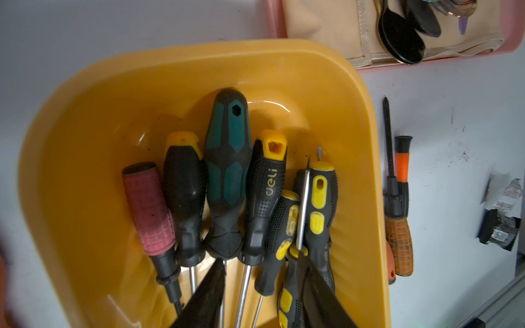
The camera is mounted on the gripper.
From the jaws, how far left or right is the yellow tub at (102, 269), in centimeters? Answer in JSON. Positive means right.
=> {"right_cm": -7.6}
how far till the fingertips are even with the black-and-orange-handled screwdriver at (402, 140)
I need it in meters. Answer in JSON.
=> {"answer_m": 0.124}
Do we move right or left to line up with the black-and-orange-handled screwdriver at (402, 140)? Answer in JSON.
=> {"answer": "right"}
